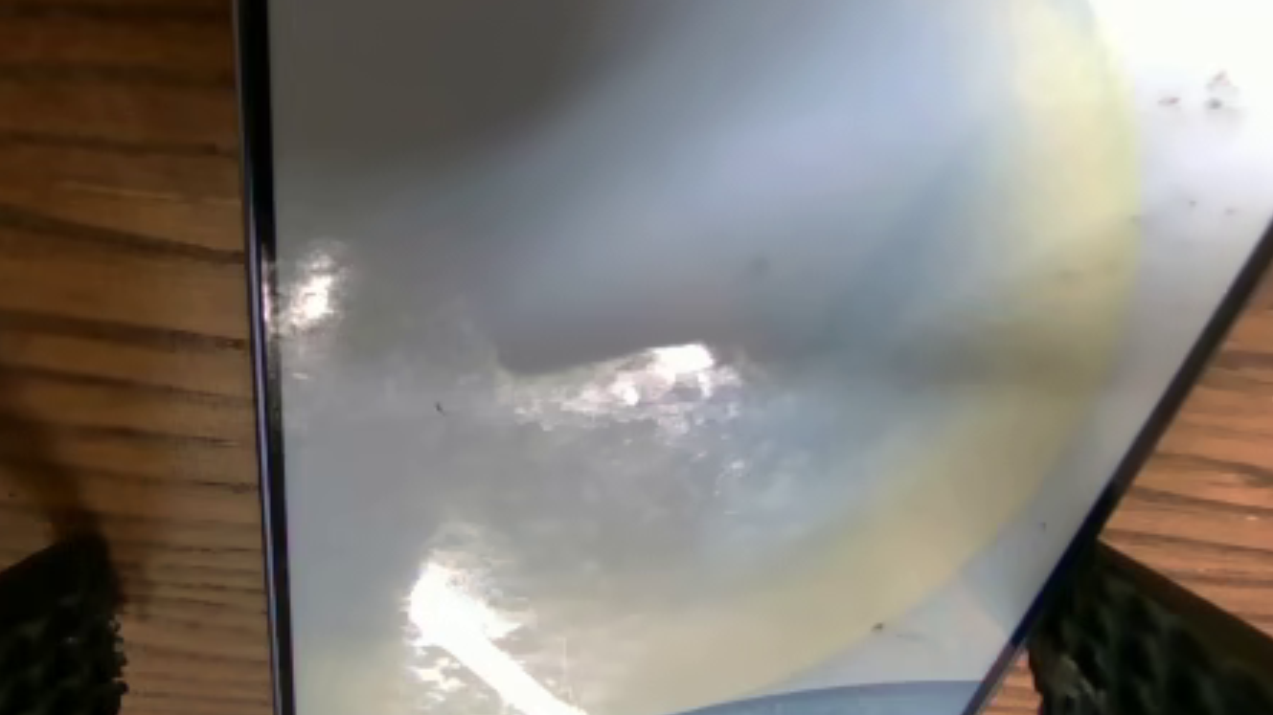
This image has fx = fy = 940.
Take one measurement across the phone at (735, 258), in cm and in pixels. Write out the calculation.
Physical span ≈ 8.6 cm
Edges: (251, 258), (1268, 258)
Span in the image = 1268 − 251 = 1017 px
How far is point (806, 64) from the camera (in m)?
0.07
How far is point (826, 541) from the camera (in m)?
0.10
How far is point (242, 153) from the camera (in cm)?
7.2
